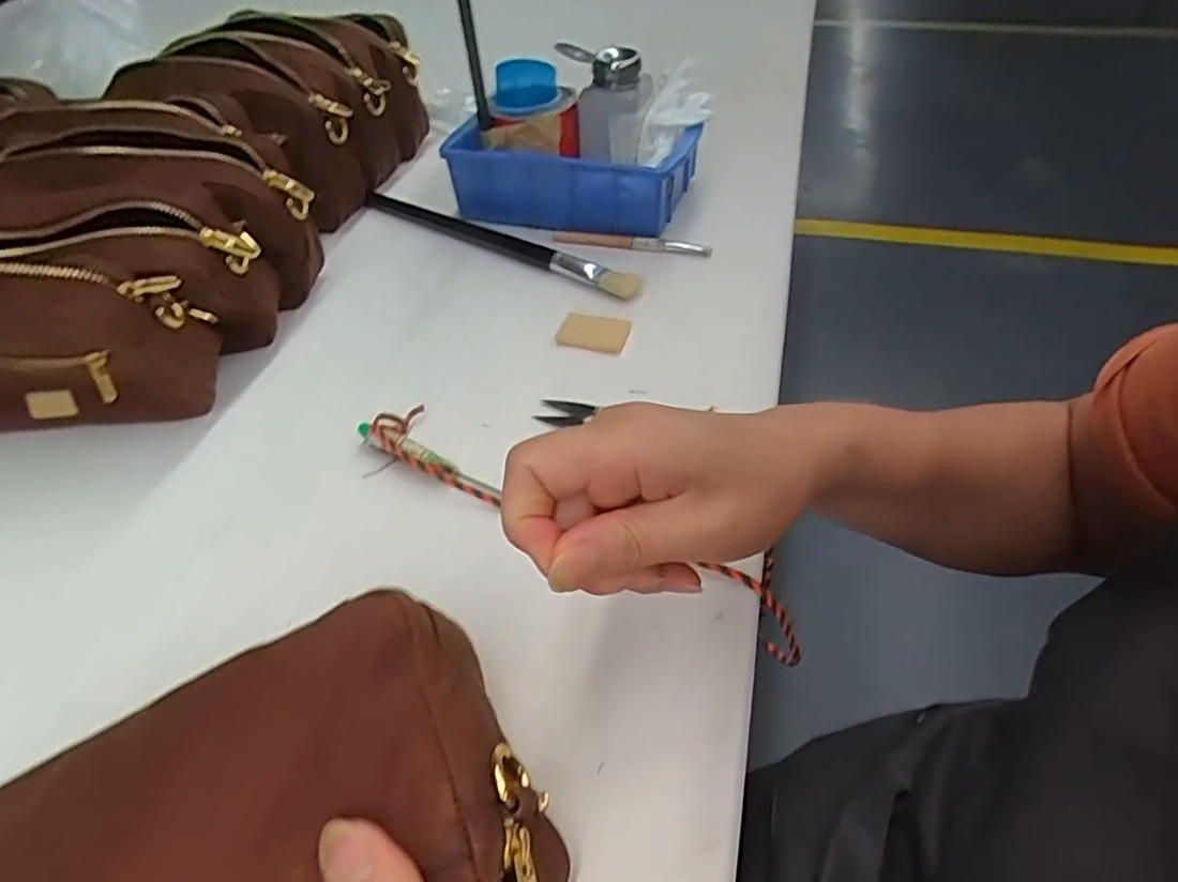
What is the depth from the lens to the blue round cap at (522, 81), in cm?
58.3
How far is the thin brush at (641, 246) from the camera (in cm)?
52.8
